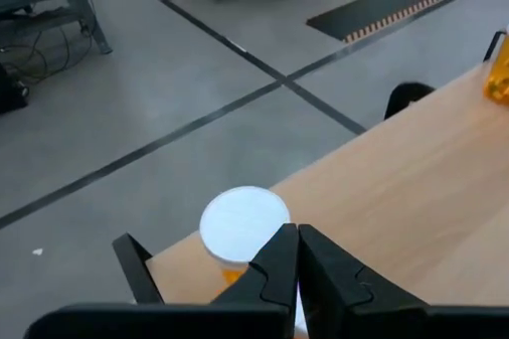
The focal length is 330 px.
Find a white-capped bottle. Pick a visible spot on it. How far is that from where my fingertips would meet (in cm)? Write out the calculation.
Where the fingertips would meet: at (303, 240), depth ~ 11.0 cm
White-capped bottle: at (243, 223), depth ~ 15.8 cm
Forward = object depth - fingertip depth = 15.8 - 11.0 = 4.8 cm
Right of the fingertips ~ -2.4 cm
Down from the fingertips ~ 0.0 cm
Straight-line distance = sqrt(forward**2 + right**2 + down**2) = sqrt(4.8**2 + (-2.4)**2 + 0.0**2) = 5.4 cm
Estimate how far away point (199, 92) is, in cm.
204.5
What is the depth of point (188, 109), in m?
1.93
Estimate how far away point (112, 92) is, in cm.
211.6
